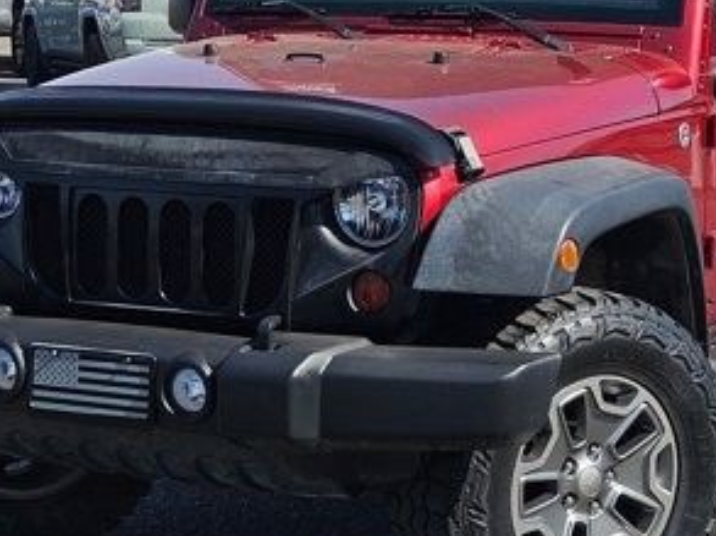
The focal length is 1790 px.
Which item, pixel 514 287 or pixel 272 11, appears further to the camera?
pixel 272 11

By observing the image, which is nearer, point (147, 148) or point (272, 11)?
point (147, 148)

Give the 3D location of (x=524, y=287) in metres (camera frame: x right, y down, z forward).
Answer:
(0.34, 0.04, 3.72)

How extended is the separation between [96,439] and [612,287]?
1393 mm

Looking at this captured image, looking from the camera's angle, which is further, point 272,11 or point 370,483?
point 272,11

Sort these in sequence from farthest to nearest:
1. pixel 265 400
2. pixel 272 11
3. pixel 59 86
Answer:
pixel 272 11 > pixel 59 86 > pixel 265 400

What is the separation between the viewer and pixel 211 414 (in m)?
3.74

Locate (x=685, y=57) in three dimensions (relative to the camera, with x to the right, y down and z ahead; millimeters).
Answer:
(903, -579, 4884)

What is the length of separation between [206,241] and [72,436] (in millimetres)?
518

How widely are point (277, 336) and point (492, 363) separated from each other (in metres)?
0.47

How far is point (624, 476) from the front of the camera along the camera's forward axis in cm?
425

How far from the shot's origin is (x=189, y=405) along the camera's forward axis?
377 cm

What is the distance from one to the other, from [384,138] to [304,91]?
0.38 metres

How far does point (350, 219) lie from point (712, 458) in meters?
1.10

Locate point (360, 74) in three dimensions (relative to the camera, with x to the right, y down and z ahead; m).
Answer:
(0.01, -0.48, 4.47)

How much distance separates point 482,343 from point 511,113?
1.83ft

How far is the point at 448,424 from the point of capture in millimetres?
3644

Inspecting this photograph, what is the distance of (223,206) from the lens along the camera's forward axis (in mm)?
4024

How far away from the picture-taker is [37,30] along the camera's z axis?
2023 centimetres

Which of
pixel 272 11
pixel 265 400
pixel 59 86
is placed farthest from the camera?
pixel 272 11

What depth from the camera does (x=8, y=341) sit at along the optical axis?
13.1 feet

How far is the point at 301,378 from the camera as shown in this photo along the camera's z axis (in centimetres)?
365

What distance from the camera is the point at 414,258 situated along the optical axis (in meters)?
3.87
